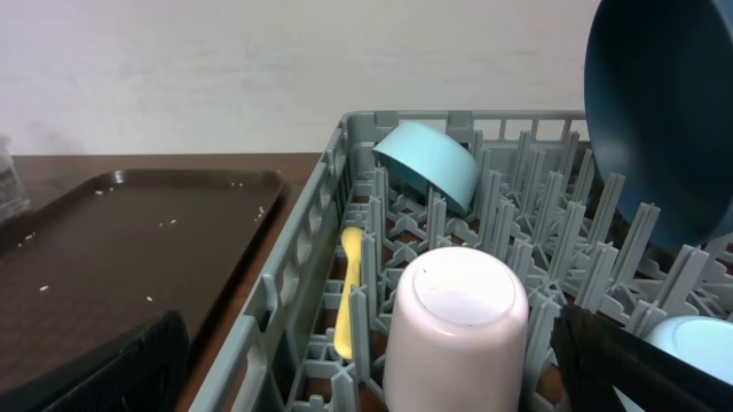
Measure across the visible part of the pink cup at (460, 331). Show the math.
Physical size ≈ 5.9 cm
Edges: (390, 326), (525, 337)
Apparent size = √((525 - 390)² + (337 - 326)²) = 135 px
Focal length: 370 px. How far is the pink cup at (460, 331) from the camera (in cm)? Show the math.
Distance = focal length × physical size / apparent size = 370 × 5.9 / 135 = 16.2 cm
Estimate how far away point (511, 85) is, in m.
0.55
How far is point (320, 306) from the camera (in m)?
0.31
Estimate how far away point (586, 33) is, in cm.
51.5
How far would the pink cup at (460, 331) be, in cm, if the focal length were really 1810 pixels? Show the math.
Distance = focal length × physical size / apparent size = 1810 × 5.9 / 135 = 79.1 cm
